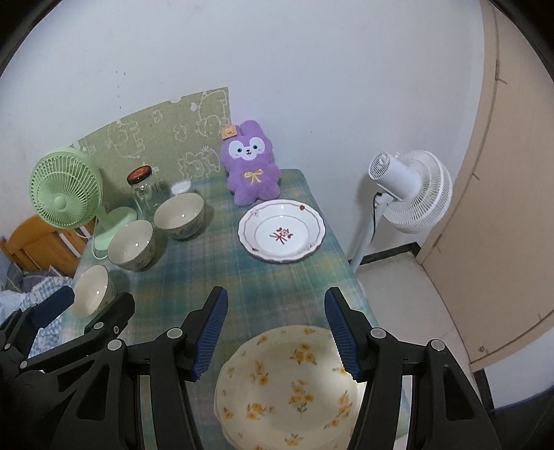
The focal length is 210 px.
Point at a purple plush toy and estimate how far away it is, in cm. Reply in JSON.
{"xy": [247, 155], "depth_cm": 49.0}
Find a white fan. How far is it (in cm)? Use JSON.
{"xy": [416, 183], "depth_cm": 53.6}
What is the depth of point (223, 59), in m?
0.380
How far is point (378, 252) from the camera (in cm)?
119.2
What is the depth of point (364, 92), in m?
0.503
